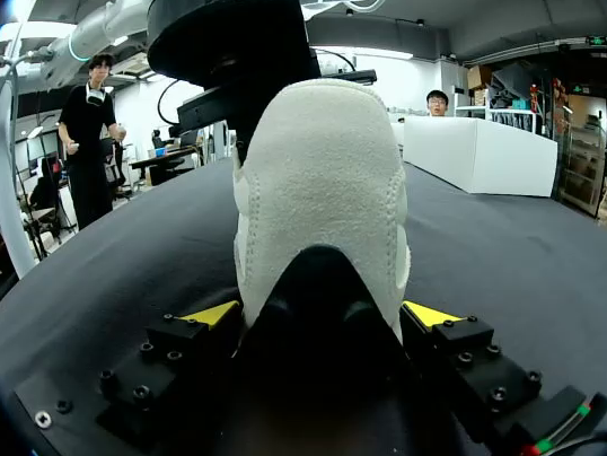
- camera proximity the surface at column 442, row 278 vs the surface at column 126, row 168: The surface at column 442, row 278.
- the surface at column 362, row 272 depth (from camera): 3.0 inches.
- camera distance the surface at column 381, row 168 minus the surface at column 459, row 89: -135.1 inches.
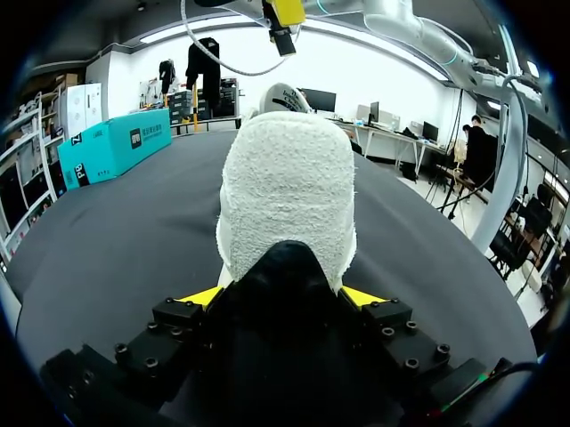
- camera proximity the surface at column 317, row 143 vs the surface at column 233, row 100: The surface at column 317, row 143.
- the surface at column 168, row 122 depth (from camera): 23.1 inches.
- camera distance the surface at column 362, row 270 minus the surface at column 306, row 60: -85.0 inches.
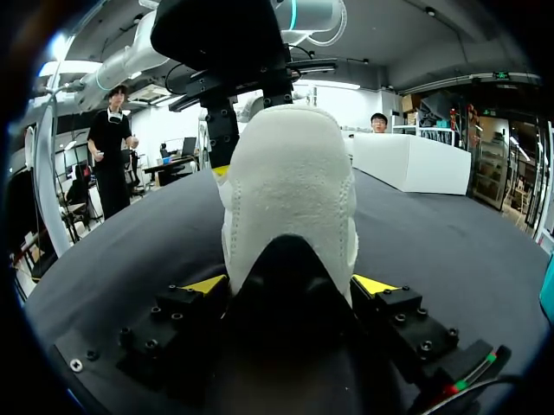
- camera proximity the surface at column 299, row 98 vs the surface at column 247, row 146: The surface at column 247, row 146.
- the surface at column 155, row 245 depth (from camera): 7.1 inches.
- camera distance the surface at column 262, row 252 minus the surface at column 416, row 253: -3.4 inches.
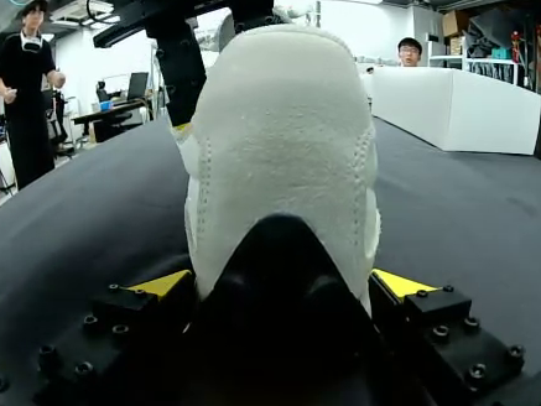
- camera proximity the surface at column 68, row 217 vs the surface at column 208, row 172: The surface at column 208, row 172.
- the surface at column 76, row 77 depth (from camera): 155.5 inches.
